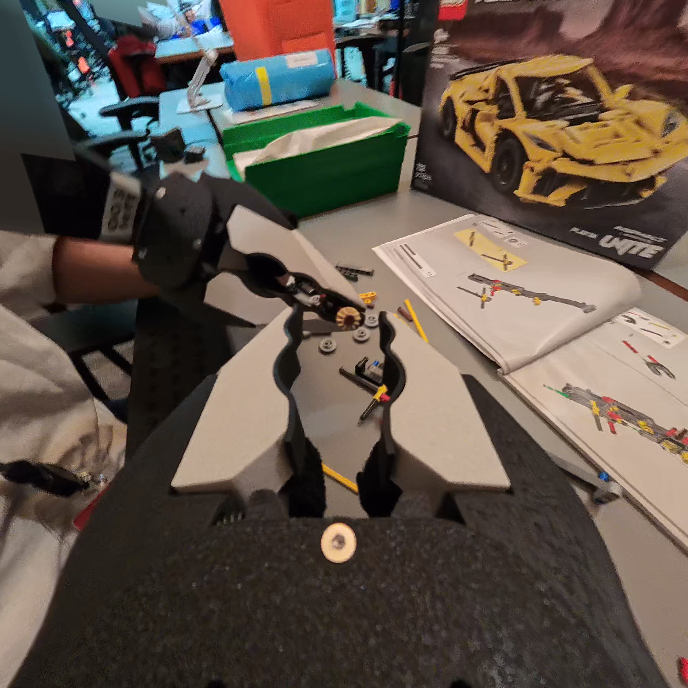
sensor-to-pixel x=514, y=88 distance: 36 cm
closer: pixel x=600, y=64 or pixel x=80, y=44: pixel x=600, y=64
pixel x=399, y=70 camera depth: 224 cm
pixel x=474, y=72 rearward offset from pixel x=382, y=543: 33 cm
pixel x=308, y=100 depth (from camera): 103 cm
